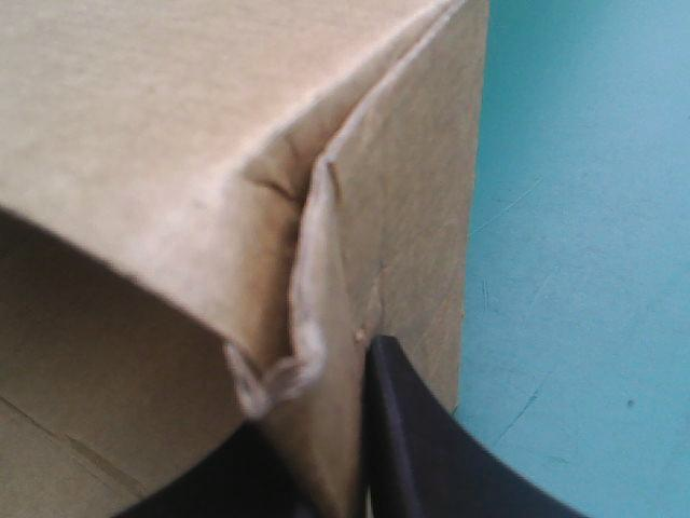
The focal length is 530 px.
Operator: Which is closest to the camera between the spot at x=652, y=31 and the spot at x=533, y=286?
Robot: The spot at x=533, y=286.
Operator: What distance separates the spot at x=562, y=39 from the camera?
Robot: About 0.340 m.
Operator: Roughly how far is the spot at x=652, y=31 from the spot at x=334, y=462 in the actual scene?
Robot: About 0.352 m.
